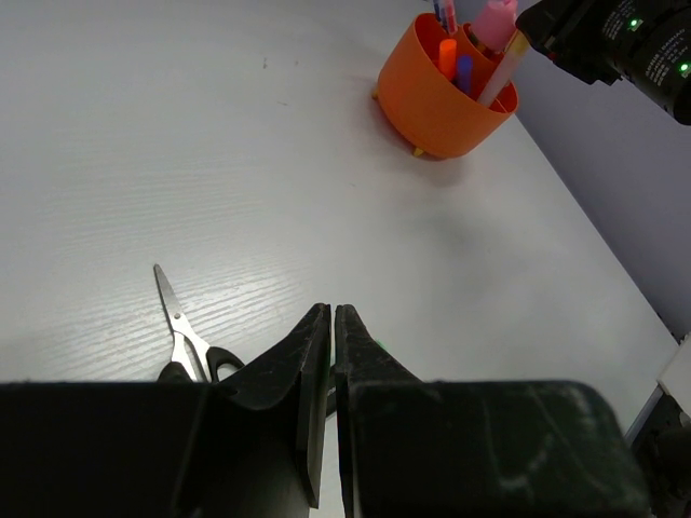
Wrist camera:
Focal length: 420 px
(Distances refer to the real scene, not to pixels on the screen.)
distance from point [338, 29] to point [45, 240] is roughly 44.7 cm
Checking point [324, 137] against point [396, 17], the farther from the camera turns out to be point [396, 17].
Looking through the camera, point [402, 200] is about 43.8 cm away.
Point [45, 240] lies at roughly 24.8 cm from the camera.
